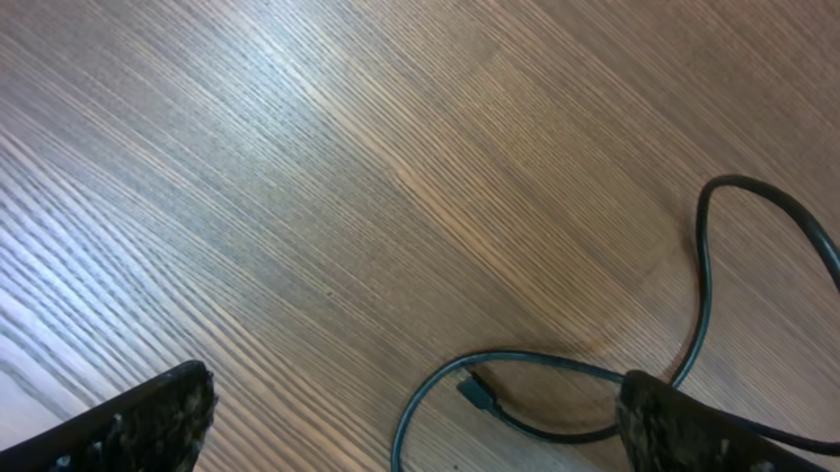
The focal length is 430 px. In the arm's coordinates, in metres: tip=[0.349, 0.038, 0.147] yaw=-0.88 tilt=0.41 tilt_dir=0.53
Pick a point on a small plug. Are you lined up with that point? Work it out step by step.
Small plug: pixel (474, 387)
Where the gripper would land: (399, 278)
Offset right in the picture ≈ 0.046 m
Offset up in the picture ≈ -0.065 m
Picture right, in the arm's axes = (cos(yaw), sin(yaw)) = (cos(-0.88), sin(-0.88)) = (0.637, -0.771)
Picture up, in the arm's axes = (-sin(yaw), cos(yaw)) = (0.771, 0.637)
Move = offset right × picture right + offset up × picture up = 0.046 × (0.637, -0.771) + (-0.065) × (0.771, 0.637) = (-0.021, -0.077) m
Goal = tip + move = (0.349, 0.038) + (-0.021, -0.077) = (0.328, -0.039) m
Length of the move = √((-0.021)² + (-0.077)²) = 0.080 m
Lined up (within 0.02 m)? 0.080 ≥ 0.02, so no
